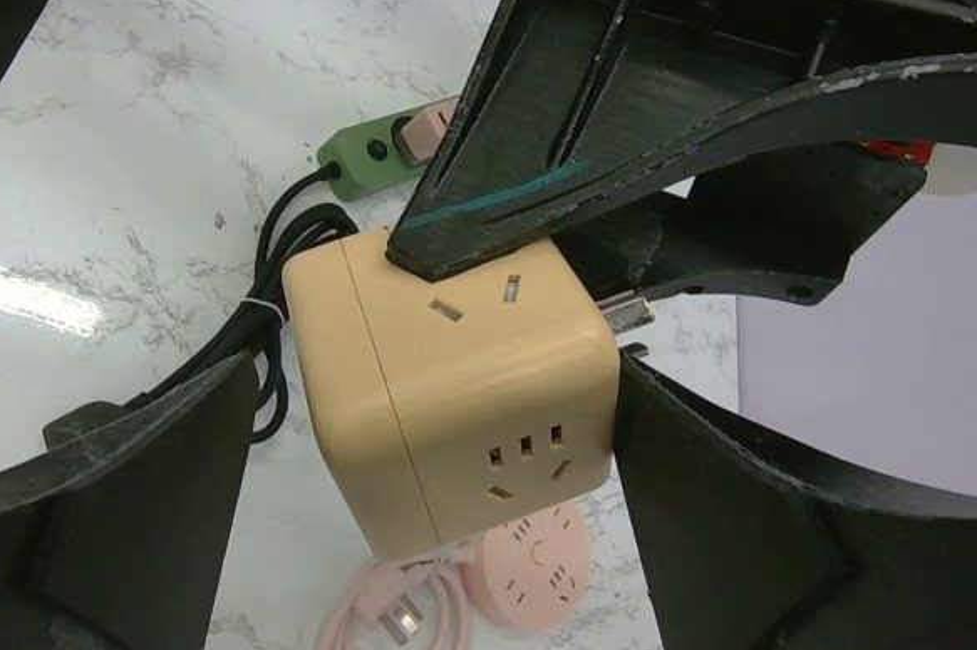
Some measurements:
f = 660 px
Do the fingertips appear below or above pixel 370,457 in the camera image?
above
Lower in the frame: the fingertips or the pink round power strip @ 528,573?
the pink round power strip @ 528,573
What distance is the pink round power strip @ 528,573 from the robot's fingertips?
35.4 centimetres
